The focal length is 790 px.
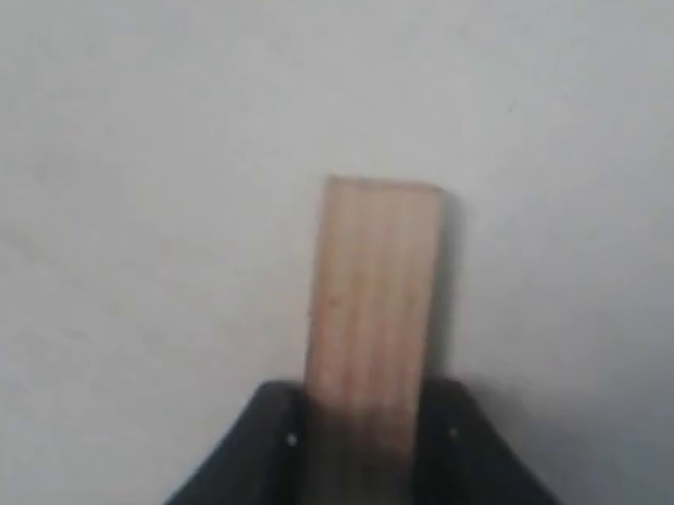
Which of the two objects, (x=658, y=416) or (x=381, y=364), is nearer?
(x=381, y=364)

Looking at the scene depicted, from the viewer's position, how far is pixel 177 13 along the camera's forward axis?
0.112 m

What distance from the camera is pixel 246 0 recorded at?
4.43 inches

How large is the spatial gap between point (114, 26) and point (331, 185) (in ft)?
0.125

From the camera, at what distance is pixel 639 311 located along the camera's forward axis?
125 millimetres

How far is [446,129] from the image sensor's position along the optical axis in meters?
0.118

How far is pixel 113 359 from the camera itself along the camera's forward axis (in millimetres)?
121

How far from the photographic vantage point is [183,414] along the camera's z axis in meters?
0.123

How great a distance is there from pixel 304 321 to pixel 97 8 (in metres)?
0.054

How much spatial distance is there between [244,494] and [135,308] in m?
0.044

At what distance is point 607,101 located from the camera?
0.391ft

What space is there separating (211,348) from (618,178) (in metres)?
0.068

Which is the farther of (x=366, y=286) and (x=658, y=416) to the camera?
(x=658, y=416)

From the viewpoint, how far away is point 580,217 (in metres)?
0.122

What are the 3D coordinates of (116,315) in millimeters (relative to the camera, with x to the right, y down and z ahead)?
(-33, 9, 119)

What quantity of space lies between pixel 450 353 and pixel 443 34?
0.049m

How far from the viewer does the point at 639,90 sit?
11.9cm

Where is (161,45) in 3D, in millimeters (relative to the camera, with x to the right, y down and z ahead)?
(-25, -29, 113)

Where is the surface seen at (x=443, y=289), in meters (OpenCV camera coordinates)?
(0.017, 0.006, 0.123)
